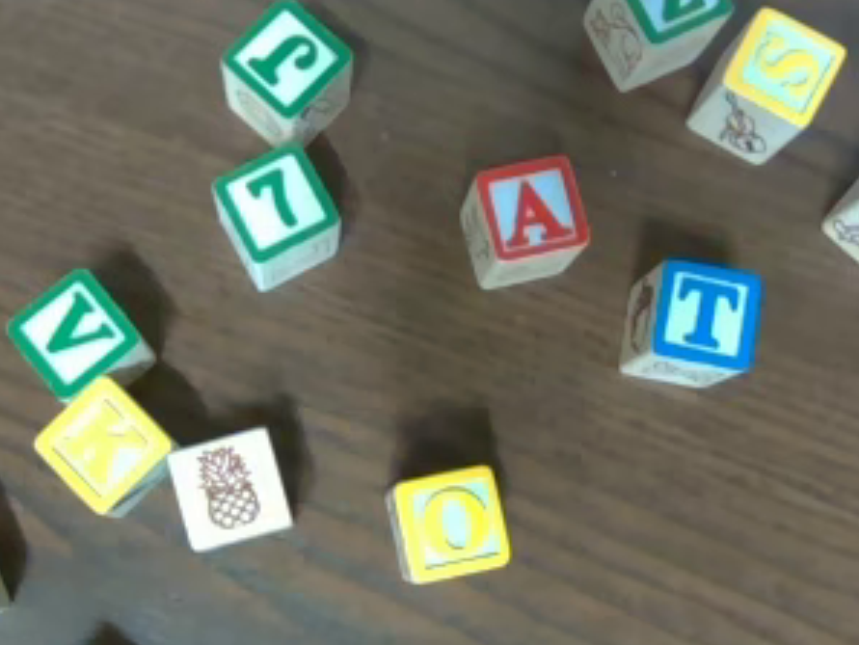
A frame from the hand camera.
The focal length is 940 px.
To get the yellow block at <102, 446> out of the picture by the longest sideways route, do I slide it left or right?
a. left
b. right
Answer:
b.
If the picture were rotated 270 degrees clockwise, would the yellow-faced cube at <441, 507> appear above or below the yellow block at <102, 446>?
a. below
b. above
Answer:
b.
